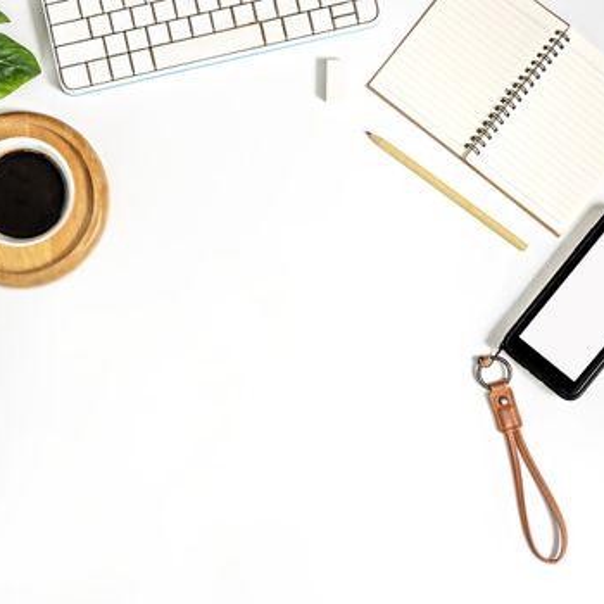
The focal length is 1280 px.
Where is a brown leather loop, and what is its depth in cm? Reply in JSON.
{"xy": [523, 454], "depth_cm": 109.1}
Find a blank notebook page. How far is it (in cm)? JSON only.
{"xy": [566, 133], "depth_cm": 108.3}
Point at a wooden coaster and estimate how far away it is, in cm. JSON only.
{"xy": [37, 254], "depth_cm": 106.0}
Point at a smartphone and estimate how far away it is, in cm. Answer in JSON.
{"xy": [594, 302], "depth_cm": 107.6}
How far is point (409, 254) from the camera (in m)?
1.093
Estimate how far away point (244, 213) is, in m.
1.089
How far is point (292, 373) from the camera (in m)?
1.093
